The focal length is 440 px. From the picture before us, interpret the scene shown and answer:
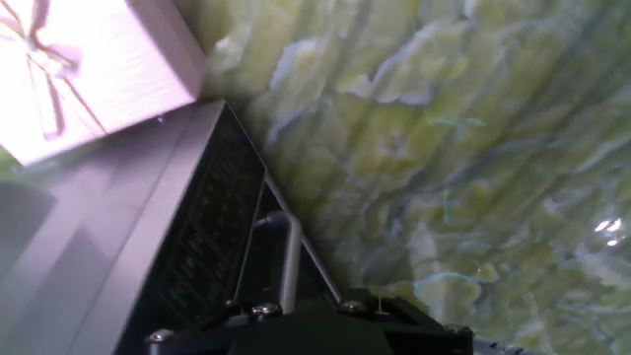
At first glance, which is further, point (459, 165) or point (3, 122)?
point (459, 165)

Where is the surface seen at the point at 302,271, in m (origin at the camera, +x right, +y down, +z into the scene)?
(-0.017, 0.103, 0.466)

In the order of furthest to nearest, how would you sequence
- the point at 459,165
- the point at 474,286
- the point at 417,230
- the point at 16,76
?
1. the point at 474,286
2. the point at 417,230
3. the point at 459,165
4. the point at 16,76

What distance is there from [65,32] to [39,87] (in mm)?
47

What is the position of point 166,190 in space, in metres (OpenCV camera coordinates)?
(-0.095, 0.011, 0.279)

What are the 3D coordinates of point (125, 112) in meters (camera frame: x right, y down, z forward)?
(-0.135, -0.042, 0.313)

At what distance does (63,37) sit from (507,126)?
34.5 centimetres

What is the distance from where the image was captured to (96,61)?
28.9 cm

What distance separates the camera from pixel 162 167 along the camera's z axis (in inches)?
11.97

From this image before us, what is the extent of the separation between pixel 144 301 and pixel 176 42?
0.182 m

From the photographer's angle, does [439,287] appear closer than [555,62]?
No

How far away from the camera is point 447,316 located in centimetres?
57.8

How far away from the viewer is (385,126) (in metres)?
0.398

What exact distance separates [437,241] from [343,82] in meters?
0.219

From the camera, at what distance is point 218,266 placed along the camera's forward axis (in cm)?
28.5

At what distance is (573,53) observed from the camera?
345 mm

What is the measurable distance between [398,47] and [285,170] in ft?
0.528

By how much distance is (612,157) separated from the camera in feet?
1.322

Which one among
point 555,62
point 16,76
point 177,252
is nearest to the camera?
point 177,252

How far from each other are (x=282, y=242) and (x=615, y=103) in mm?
297

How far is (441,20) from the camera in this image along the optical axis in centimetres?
33.6

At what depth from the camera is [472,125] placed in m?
0.392
